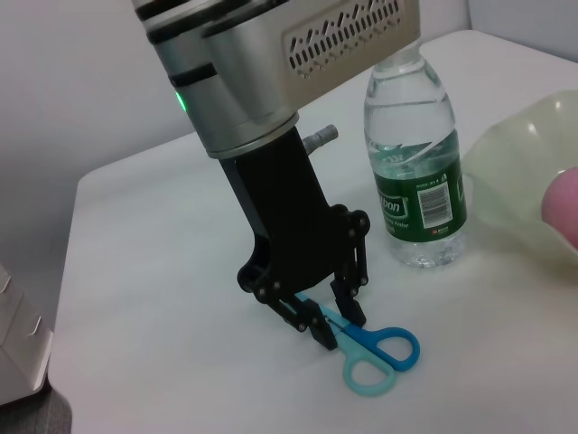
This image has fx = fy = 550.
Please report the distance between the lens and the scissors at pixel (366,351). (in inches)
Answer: About 13.7 inches.
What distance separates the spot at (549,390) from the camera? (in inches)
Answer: About 11.7 inches.
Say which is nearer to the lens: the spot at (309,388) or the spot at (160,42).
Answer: The spot at (160,42).
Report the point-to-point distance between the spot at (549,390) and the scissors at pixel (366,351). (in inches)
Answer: About 4.2 inches.
